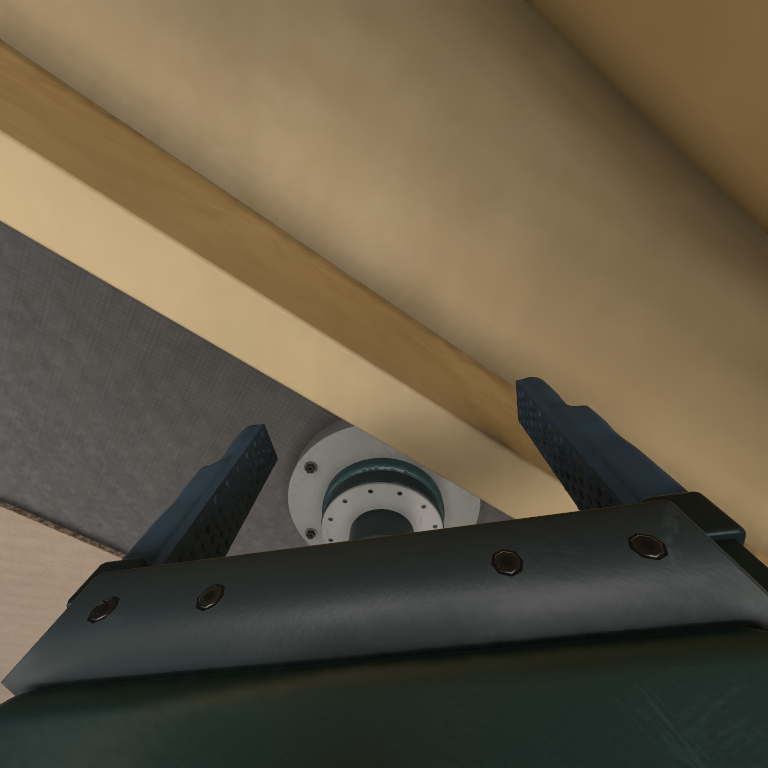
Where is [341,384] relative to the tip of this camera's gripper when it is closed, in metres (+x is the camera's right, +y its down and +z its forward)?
(-0.019, -0.017, -0.017)

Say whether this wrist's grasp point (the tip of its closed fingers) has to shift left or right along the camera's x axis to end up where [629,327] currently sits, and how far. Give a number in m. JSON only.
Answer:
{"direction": "right", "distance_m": 0.200}

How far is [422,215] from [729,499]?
413 mm

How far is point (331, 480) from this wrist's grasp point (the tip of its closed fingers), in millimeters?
534

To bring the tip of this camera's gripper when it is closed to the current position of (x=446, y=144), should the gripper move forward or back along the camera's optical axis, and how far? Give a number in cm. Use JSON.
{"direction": "forward", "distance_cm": 8.4}

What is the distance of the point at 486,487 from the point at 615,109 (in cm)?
26.3

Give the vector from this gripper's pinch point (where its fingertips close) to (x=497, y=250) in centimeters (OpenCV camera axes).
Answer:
(8.5, -11.9, 10.9)

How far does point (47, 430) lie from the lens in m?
0.681

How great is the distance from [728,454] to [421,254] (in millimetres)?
349

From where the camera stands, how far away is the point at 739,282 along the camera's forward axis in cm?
26.4

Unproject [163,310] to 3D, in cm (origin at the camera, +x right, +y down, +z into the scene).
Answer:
(-8.1, -2.7, 12.5)

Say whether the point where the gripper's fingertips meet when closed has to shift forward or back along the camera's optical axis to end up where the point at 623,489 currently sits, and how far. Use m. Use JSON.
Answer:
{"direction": "back", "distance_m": 0.074}

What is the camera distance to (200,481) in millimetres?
118

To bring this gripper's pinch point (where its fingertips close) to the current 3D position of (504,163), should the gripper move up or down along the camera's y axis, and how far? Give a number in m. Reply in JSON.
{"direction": "up", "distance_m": 0.172}

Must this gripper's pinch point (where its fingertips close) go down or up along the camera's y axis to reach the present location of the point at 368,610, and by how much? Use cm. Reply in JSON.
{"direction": "down", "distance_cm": 1.7}

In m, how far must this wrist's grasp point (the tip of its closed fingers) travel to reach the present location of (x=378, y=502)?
0.471

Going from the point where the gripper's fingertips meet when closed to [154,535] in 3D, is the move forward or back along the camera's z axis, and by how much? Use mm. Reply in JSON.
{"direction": "back", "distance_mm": 56}

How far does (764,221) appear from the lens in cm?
24.1

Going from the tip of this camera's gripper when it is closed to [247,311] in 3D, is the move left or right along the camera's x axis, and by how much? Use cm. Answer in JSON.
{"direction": "left", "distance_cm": 5.2}

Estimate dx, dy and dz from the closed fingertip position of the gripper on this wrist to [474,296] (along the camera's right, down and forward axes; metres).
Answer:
(0.071, -0.088, 0.123)
